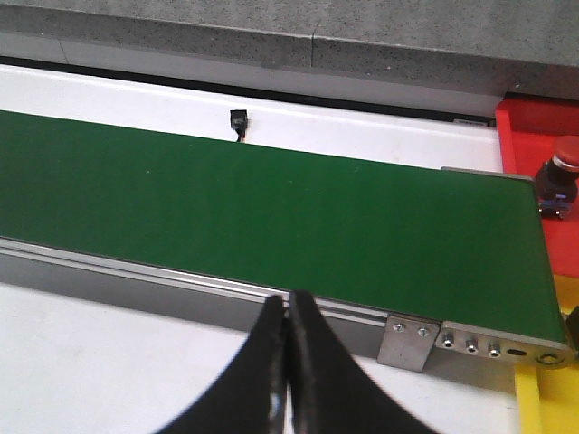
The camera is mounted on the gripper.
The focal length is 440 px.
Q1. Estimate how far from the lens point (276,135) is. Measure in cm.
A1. 53.8

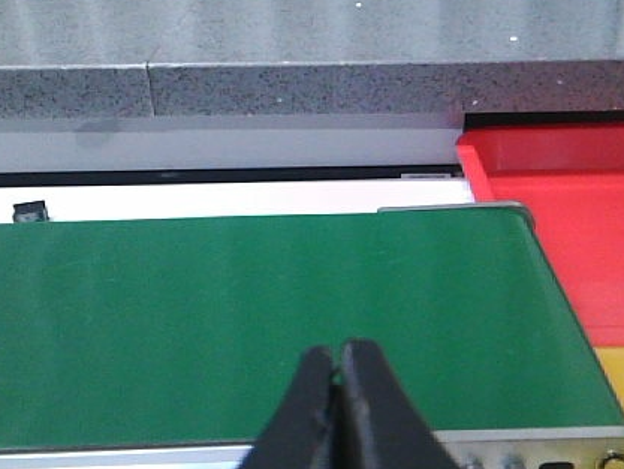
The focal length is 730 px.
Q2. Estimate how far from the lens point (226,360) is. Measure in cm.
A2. 28.4

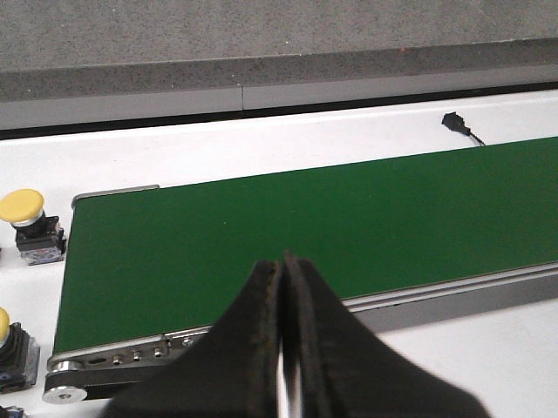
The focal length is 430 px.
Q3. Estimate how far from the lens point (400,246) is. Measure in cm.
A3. 37.2

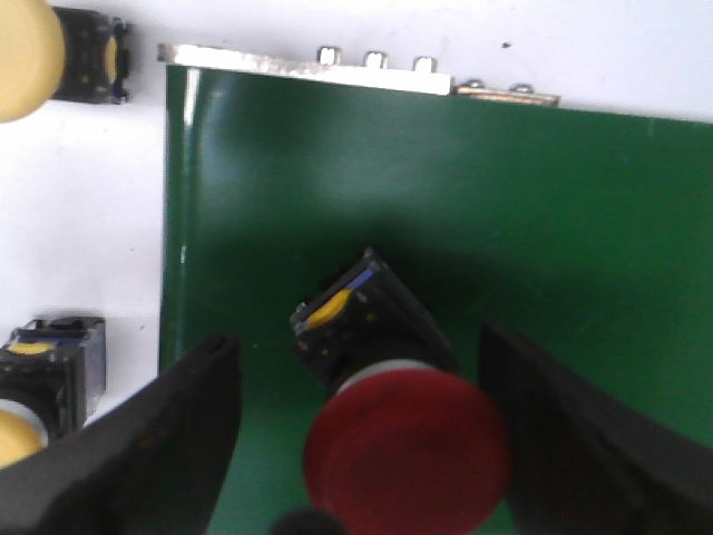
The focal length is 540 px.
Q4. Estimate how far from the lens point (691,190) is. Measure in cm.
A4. 17.1

